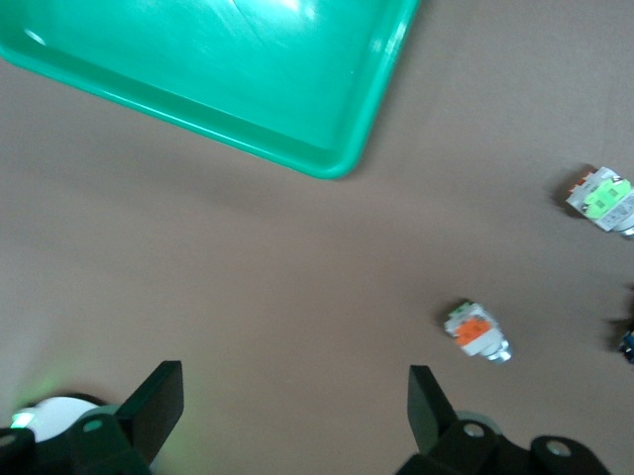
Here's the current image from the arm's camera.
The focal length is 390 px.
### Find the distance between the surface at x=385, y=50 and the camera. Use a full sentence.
The range from the camera to the surface at x=385, y=50 is 0.280 metres.

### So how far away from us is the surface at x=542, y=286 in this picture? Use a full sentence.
The camera's distance to the surface at x=542, y=286 comes out to 0.366 metres.

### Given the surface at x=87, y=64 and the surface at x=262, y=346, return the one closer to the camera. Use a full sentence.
Looking at the surface at x=87, y=64 and the surface at x=262, y=346, what sits nearer the lens is the surface at x=87, y=64.

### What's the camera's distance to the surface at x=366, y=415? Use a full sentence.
From the viewpoint of this photo, the surface at x=366, y=415 is 0.459 metres away.

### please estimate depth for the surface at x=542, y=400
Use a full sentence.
From where the picture was taken, the surface at x=542, y=400 is about 0.417 metres away.

